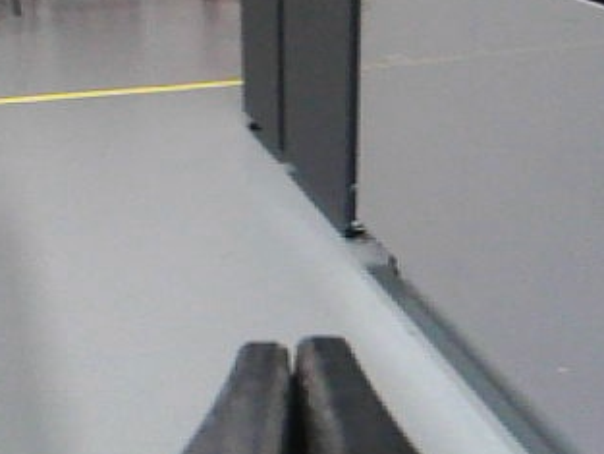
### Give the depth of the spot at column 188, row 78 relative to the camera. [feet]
11.7

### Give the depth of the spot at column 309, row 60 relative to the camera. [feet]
7.8

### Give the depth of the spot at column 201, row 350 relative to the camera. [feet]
6.1

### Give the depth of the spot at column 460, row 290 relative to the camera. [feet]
5.8

